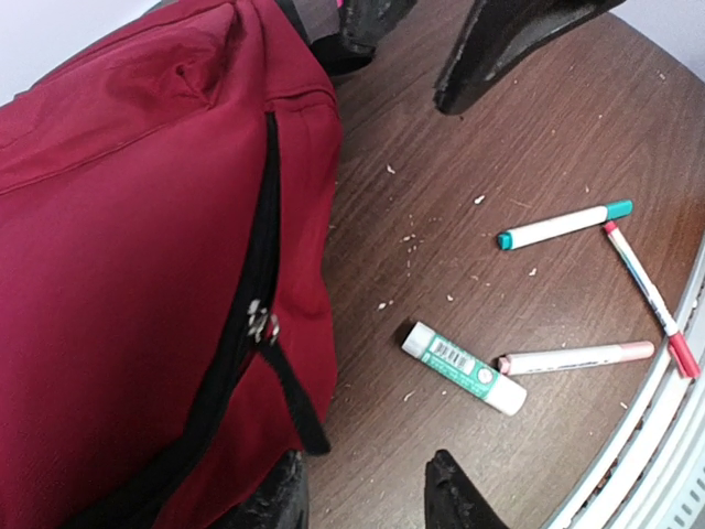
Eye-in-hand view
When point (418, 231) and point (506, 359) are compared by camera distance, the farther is point (418, 231).
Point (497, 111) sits 27.7 centimeters from the camera.
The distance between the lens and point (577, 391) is 21.5 centimeters.
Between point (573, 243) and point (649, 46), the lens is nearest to point (573, 243).
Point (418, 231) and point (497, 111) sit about 13.3 centimeters from each other.
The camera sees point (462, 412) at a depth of 21.9 centimeters.
